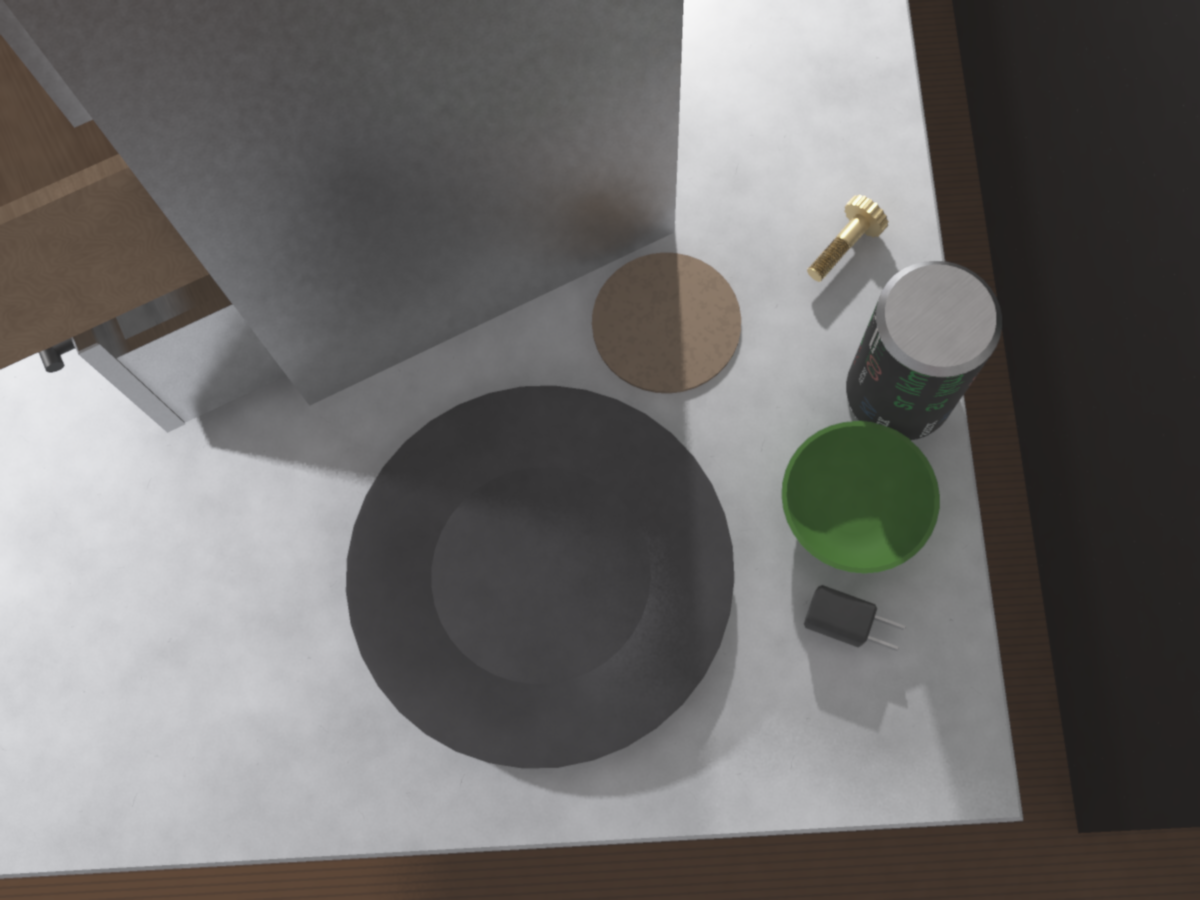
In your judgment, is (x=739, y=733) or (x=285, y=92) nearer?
(x=285, y=92)

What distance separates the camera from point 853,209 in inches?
32.89

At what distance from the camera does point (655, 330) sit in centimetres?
83.3

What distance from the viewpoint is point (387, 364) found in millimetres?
831

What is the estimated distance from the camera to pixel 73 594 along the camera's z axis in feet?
2.630

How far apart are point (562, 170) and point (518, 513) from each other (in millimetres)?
209

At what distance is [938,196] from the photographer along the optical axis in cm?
174.1

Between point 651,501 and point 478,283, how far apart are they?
0.540ft

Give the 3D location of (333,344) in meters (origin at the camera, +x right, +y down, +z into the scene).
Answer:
(-0.154, -0.061, 0.771)

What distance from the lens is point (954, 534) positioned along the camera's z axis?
2.603 ft

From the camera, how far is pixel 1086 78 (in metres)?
1.337

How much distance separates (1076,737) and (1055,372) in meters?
0.407

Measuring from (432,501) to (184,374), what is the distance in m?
0.160

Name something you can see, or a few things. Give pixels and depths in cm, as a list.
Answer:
- plate (540, 577): 79.1 cm
- coaster (666, 322): 83.5 cm

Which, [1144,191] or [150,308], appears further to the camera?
[1144,191]

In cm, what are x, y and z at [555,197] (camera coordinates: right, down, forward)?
(-2.5, -13.9, 73.8)

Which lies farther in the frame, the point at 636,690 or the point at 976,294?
the point at 636,690

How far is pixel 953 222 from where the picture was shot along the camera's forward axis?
1729mm
